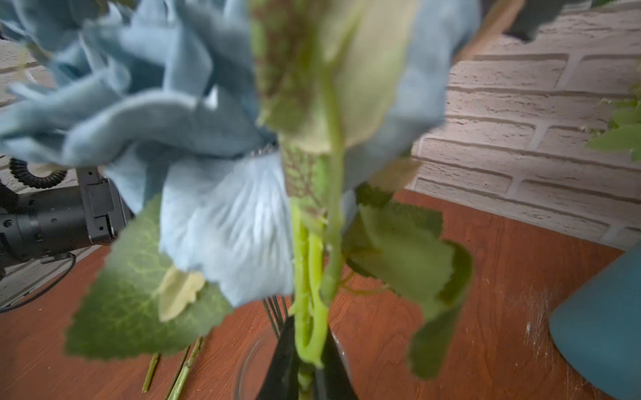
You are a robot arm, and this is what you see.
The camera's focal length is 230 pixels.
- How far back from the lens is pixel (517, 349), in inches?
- 12.0in
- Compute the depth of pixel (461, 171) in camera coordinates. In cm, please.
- 49.3cm
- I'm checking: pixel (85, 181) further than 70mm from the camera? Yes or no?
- yes
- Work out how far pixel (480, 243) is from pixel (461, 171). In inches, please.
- 5.7in
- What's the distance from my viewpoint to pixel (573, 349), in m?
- 0.281m
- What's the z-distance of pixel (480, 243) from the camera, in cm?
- 42.4cm
